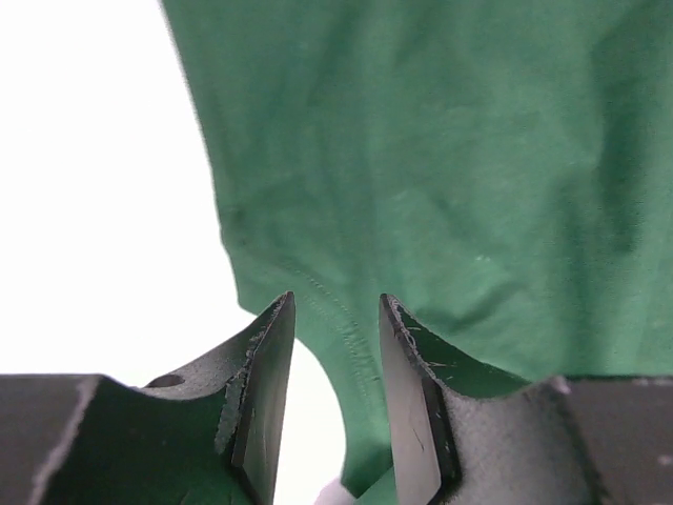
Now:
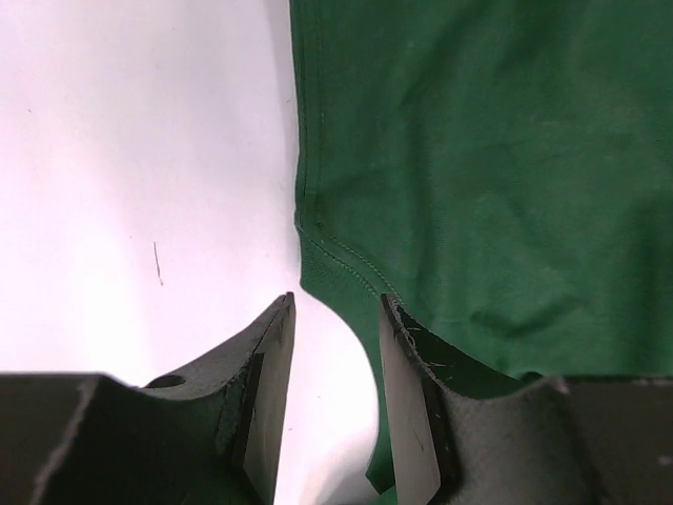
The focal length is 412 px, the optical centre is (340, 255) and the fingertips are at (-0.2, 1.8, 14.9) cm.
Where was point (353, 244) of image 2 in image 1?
[282, 256]
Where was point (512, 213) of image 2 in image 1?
[434, 206]
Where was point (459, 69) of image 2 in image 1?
[355, 66]
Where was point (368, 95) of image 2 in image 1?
[268, 103]
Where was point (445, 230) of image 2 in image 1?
[371, 232]
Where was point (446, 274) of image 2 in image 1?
[379, 275]
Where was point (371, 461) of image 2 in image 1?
[344, 468]
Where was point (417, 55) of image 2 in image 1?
[313, 55]
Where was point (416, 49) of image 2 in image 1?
[310, 50]
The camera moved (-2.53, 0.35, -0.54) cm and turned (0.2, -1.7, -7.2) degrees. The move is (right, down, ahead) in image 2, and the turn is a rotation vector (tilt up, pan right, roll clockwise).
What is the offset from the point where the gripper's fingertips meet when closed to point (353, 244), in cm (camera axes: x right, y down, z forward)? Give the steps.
Match in image 1: (282, 256)
Lens distortion: small
With the camera's turn undone = (282, 256) rotated by (-0.2, 1.7, 7.2) degrees = (295, 251)
Shift in x = 295 − 353 = -58 px
Pixels from centre = 295 − 340 = -45 px
Depth = (focal length × move right − pixels from centre × move ahead) / shift = (412 × (-2.53) − (-45) × (-0.54)) / (-58) = (-1042.36 − 24.3) / (-58) = -1066.66 / (-58) = 18.4 cm
Right of the camera = (x − centre x) × depth / focal length = (353 − 340) × 18.4 / 412 = 0.6 cm
Down from the camera = (y − centre y) × depth / focal length = (244 − 255) × 18.4 / 412 = -0.5 cm
From the fingertips = (right, down, depth) − fingertips = (0.6, -0.5, 18.4) − (-0.2, 1.8, 14.9) = (0.8, -2.3, 3.5) cm
Would closing now pinch that exact spot? no
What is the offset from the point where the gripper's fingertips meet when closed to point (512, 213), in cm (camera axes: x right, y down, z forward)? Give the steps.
Match in image 1: (434, 206)
Lens distortion: small
With the camera's turn undone = (434, 206) rotated by (-0.2, 1.7, 7.2) degrees = (452, 220)
Shift in x = 452 − 512 = -60 px
Pixels from centre = 452 − 340 = 112 px
Depth = (focal length × move right − pixels from centre × move ahead) / shift = (412 × (-2.53) − 112 × (-0.54)) / (-60) = (-1042.36 − (-60.48)) / (-60) = -981.88 / (-60) = 16.4 cm
Right of the camera = (x − centre x) × depth / focal length = (512 − 340) × 16.4 / 412 = 6.8 cm
Down from the camera = (y − centre y) × depth / focal length = (213 − 255) × 16.4 / 412 = -1.7 cm
From the fingertips = (right, down, depth) − fingertips = (6.8, -1.7, 16.4) − (-0.2, 1.8, 14.9) = (7.0, -3.5, 1.5) cm
Would closing now pinch that exact spot? no
